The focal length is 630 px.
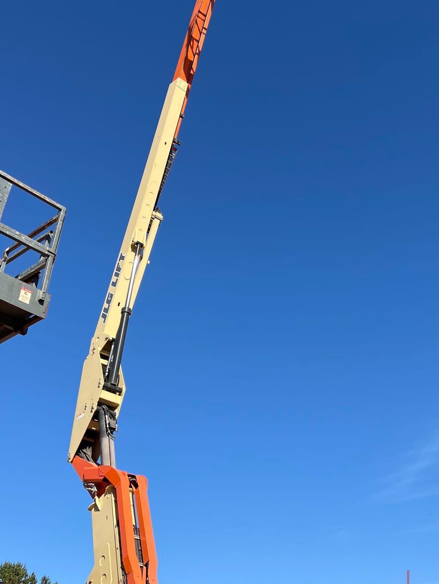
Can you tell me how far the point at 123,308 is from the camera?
10404 mm

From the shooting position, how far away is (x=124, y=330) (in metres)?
10.1

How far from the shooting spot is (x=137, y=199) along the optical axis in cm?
1156

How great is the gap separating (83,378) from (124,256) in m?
2.20

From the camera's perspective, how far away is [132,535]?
8335mm

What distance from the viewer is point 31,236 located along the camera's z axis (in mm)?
7858

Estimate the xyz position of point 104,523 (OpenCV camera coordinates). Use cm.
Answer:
(-150, 304, 866)

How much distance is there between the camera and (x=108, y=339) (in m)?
10.2

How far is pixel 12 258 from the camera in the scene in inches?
305

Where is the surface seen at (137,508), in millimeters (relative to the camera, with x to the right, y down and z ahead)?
(-1073, 2869, 8684)

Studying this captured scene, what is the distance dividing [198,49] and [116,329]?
21.3ft

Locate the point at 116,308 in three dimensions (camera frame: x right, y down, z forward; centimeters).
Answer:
(-169, 26, 1044)

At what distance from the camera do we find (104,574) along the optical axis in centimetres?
841

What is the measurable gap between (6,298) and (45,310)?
0.51 m

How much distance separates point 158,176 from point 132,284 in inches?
90.7

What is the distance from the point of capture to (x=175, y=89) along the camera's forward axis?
12.4 meters
